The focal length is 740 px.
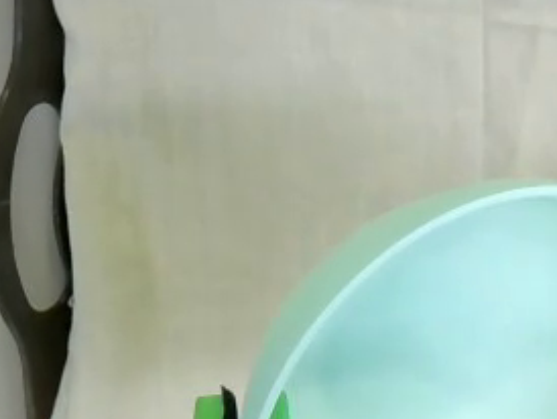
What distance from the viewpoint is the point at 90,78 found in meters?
0.28

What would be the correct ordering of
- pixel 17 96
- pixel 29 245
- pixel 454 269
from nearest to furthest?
pixel 454 269
pixel 17 96
pixel 29 245

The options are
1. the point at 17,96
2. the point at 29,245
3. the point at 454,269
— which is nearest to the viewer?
the point at 454,269

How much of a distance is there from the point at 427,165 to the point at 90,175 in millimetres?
141

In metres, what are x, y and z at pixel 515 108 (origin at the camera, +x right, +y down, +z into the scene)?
(0.105, -0.043, 0.313)

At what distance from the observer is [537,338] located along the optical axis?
0.17m

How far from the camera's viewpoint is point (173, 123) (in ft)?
0.96

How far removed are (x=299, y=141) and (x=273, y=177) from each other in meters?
0.02

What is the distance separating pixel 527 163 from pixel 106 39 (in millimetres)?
189

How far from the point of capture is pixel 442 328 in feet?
0.56

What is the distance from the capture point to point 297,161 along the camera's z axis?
304 millimetres

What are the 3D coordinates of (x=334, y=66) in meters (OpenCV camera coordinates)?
(0.023, -0.059, 0.299)

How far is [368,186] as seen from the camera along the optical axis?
12.14 inches

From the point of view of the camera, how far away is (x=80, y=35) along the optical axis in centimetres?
27.8

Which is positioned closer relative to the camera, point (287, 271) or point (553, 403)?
point (553, 403)

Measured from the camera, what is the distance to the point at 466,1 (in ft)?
0.99

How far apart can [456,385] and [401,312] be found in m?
0.03

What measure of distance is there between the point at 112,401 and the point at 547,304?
0.664 ft

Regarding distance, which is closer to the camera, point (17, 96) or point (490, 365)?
point (490, 365)

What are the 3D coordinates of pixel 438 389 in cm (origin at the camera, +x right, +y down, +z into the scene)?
(4.0, 4.5, 17.8)

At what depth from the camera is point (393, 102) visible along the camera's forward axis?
0.998ft

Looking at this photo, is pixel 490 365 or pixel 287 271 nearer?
pixel 490 365
